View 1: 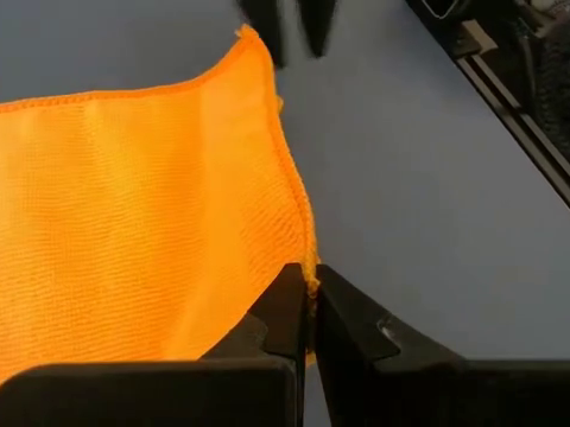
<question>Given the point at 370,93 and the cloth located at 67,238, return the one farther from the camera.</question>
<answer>point at 370,93</answer>
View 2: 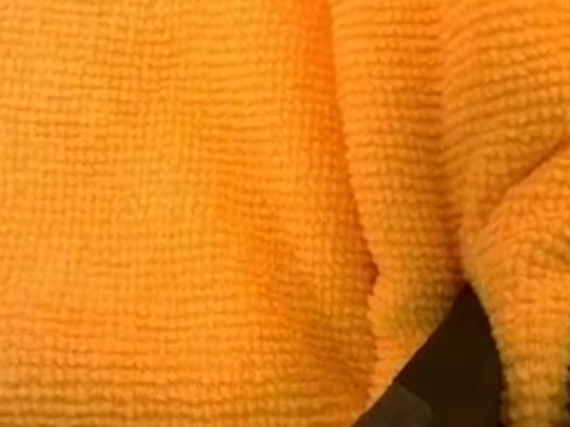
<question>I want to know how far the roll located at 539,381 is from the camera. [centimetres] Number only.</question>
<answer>7.6</answer>
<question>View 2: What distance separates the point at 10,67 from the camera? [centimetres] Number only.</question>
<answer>12.7</answer>
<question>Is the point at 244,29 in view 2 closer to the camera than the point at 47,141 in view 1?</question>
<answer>yep</answer>
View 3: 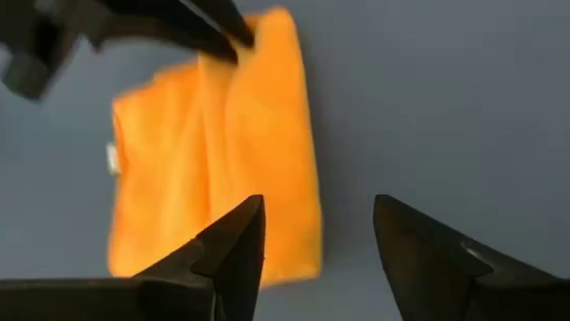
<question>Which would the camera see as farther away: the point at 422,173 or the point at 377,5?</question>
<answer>point at 377,5</answer>
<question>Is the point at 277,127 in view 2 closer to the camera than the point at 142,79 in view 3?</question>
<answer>yep</answer>
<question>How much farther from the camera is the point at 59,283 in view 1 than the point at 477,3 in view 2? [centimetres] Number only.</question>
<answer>5.5</answer>
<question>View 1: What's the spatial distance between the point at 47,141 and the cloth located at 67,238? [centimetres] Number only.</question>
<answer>4.8</answer>
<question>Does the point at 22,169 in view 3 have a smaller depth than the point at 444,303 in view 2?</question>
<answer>nope</answer>
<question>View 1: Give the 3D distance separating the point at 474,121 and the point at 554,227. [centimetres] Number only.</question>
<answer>7.4</answer>
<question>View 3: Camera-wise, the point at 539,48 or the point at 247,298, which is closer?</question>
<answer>point at 247,298</answer>
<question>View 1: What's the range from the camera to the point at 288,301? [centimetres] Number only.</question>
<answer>8.0</answer>
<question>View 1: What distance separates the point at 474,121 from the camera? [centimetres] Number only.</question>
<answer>23.4</answer>
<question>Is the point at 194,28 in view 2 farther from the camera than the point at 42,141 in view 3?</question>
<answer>nope</answer>
